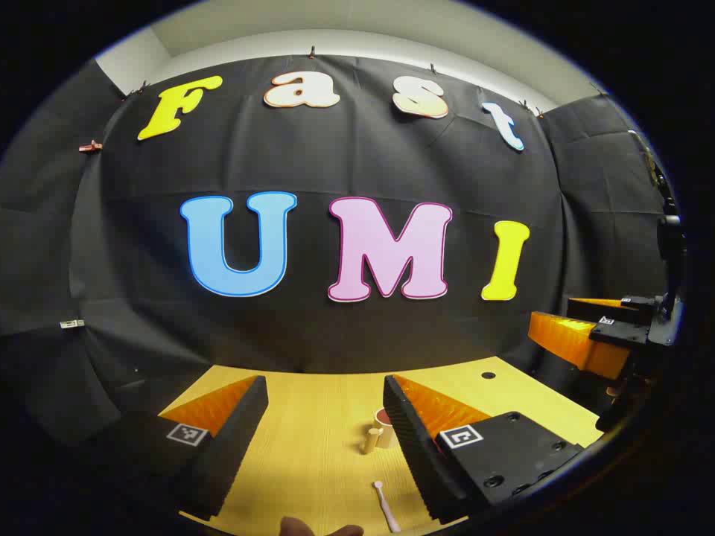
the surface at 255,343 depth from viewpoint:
63.4 centimeters
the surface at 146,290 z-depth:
50.8 centimeters
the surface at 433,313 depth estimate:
71.5 centimeters
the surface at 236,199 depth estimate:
55.7 centimeters
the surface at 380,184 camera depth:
62.7 centimeters
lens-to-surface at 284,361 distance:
66.3 centimeters
